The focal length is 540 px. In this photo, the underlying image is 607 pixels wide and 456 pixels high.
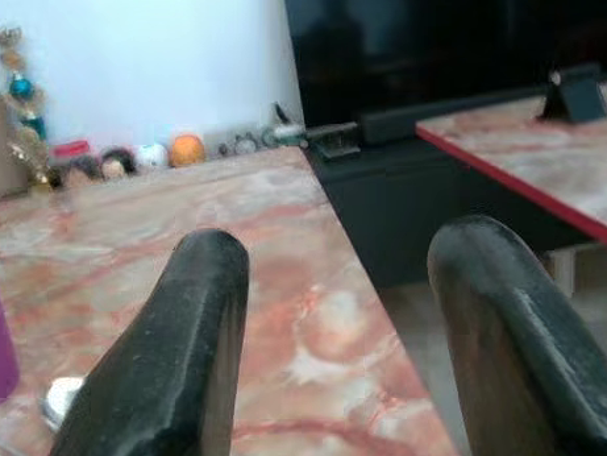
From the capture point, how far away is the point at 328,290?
0.440m

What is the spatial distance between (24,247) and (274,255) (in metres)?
0.362

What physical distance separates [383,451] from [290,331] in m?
0.133

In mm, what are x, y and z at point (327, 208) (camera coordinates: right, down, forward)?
(28, -21, 628)

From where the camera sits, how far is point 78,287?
53.0 cm

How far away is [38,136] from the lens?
4.793 feet

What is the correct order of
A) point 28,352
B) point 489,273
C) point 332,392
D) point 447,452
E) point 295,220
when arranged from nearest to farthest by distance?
point 489,273
point 447,452
point 332,392
point 28,352
point 295,220

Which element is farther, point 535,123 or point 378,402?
point 535,123

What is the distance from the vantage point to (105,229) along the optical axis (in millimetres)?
688

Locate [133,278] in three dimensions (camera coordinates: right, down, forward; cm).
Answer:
(-16.7, 5.1, 52.8)

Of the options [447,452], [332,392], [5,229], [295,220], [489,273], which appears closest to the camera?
[489,273]

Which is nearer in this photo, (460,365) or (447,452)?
(460,365)

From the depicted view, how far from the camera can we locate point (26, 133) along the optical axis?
1.433m

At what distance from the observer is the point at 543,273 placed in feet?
0.264

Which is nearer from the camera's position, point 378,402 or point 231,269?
point 231,269

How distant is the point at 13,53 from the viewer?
1437 millimetres

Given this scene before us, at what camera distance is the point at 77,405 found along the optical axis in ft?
0.206

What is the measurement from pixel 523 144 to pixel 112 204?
0.592 m

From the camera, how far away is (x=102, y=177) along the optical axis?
58.51 inches

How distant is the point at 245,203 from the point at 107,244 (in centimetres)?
17.6

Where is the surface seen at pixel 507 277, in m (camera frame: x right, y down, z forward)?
(0.030, 0.007, 0.079)

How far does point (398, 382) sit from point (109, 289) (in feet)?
1.022

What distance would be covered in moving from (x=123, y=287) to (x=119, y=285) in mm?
11
